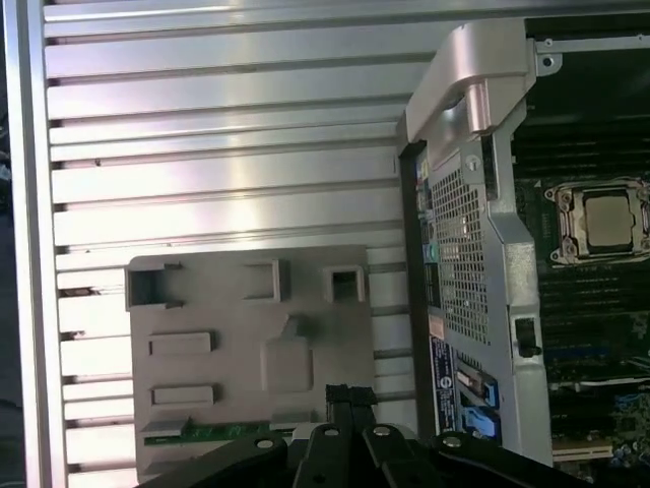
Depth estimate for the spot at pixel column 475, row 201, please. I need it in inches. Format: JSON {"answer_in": 9.4}
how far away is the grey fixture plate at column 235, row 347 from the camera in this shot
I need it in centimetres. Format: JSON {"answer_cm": 35.9}
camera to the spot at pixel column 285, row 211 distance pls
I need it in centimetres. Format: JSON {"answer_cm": 37.2}
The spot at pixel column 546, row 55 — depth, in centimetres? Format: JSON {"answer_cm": 21.5}
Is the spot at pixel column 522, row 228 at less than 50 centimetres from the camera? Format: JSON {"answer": true}
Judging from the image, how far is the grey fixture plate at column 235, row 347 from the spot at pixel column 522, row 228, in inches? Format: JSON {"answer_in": 10.0}
